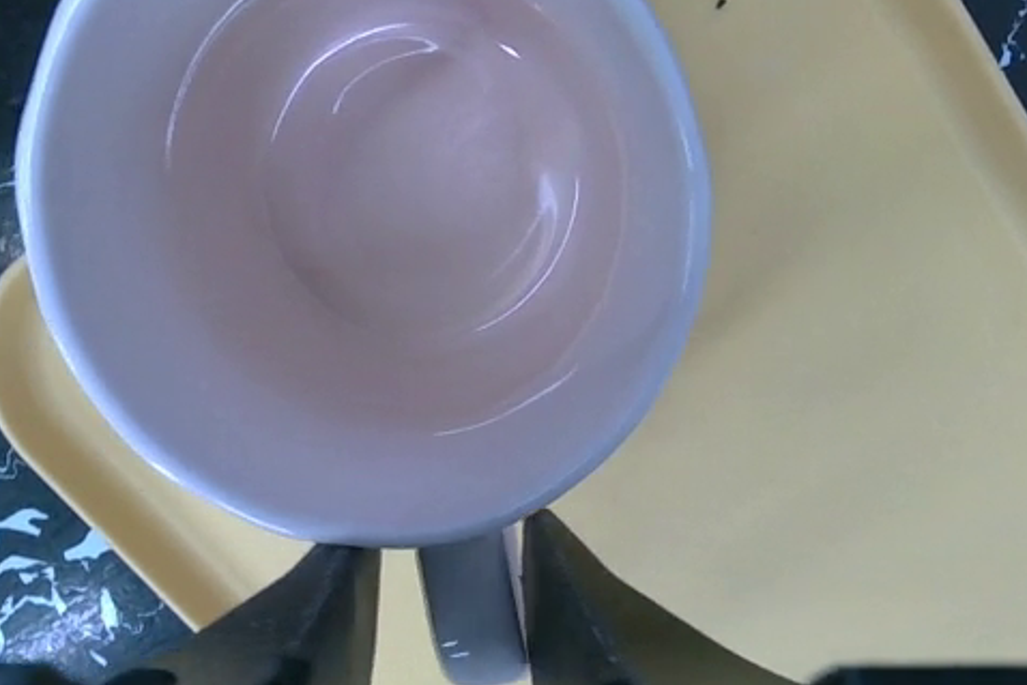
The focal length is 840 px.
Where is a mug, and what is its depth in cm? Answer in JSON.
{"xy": [366, 190], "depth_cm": 16.4}
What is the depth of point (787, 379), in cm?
19.7
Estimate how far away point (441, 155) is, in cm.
16.4
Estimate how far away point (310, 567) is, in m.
0.11
